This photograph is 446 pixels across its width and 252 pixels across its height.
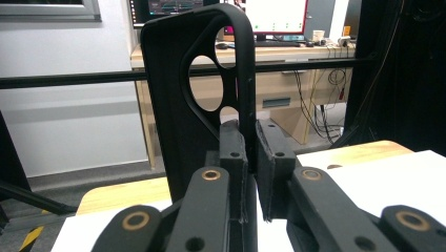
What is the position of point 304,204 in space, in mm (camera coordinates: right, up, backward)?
(22, -22, -63)

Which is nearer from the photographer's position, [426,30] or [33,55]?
[33,55]

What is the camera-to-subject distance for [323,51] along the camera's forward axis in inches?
60.63

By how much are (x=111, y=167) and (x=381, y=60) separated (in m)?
1.729

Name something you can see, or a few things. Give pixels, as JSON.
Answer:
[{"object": "phone case", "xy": [173, 105]}]

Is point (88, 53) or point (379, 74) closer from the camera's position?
point (88, 53)

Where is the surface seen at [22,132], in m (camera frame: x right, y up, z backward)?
(-1.095, -0.039, -1.231)

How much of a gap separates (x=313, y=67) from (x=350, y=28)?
1.049m

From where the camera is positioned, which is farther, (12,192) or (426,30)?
(426,30)

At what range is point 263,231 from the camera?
0.353m

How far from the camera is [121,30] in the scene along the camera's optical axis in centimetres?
115.5

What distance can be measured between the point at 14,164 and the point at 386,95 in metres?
2.003

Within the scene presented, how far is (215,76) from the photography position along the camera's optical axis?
1432 mm

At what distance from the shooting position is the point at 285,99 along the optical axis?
1638 millimetres

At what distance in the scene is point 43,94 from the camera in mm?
1183

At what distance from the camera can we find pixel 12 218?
1171mm

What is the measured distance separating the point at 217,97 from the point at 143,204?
112.8 centimetres

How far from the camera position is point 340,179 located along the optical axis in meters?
0.468
